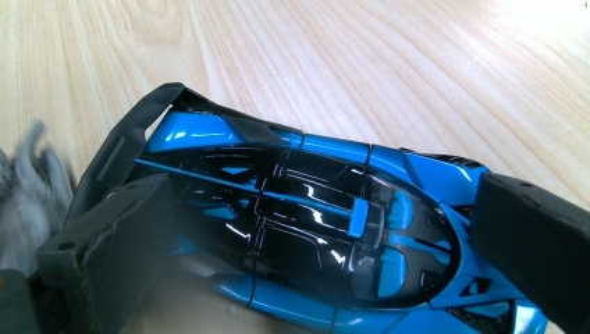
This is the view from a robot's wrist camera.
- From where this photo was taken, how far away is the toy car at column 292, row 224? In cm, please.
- About 8.6 centimetres.
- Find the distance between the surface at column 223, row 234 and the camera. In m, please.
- 0.090 metres.
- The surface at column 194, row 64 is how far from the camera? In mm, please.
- Close to 167 millimetres.
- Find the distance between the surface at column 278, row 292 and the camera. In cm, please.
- Maybe 8.7 centimetres.
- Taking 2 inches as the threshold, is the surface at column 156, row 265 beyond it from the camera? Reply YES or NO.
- YES
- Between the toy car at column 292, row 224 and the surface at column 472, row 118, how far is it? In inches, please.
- It's about 4.1 inches.
